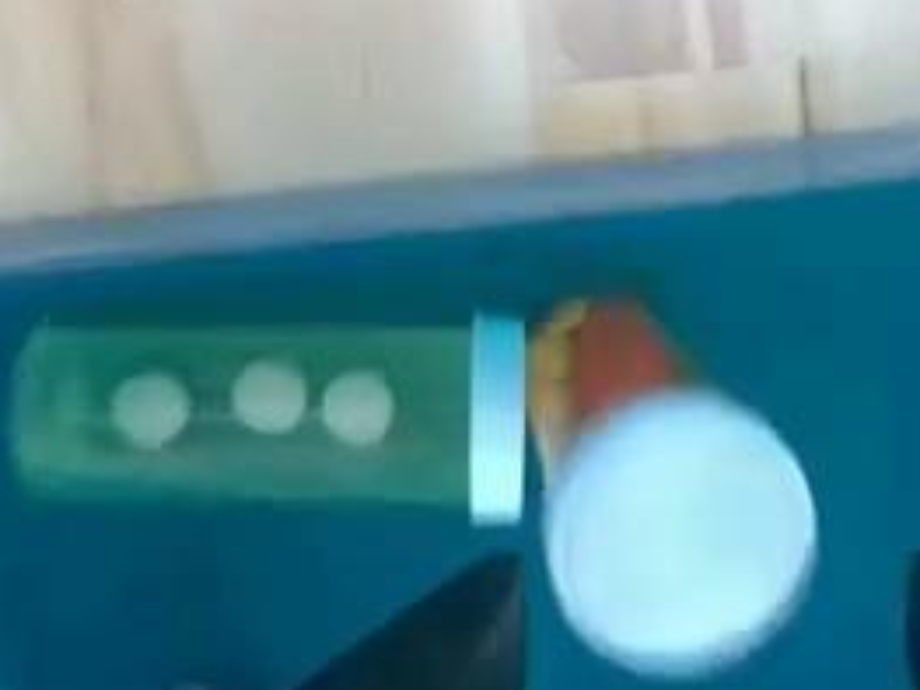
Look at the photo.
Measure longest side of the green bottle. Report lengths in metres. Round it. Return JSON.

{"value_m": 0.06}

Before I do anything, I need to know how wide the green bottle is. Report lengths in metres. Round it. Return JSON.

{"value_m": 0.02}

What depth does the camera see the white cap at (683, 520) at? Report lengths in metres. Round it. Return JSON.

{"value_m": 0.11}

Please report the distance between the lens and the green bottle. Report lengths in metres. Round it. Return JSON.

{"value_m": 0.15}

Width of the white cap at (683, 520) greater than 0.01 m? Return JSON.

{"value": true}

